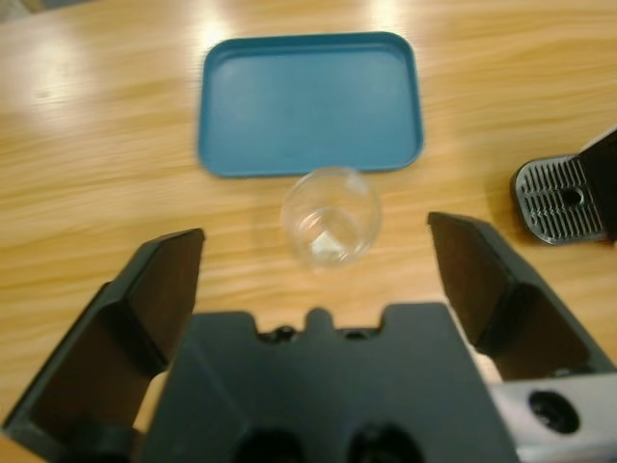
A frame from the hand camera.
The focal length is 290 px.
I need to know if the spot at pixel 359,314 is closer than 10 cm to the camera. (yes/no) No.
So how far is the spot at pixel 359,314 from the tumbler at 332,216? That's roughly 10.1 cm.
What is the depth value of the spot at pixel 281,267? 28.1 cm from the camera.
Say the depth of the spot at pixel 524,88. Roughly 31.9 cm from the viewpoint.
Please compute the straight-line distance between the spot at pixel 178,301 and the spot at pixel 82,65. Around 41.3 cm.
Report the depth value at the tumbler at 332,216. The tumbler at 332,216 sits about 29.1 cm away.
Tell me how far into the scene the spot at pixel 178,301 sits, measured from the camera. 9.5 cm, roughly.
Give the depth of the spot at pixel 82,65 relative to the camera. Around 33.5 cm.
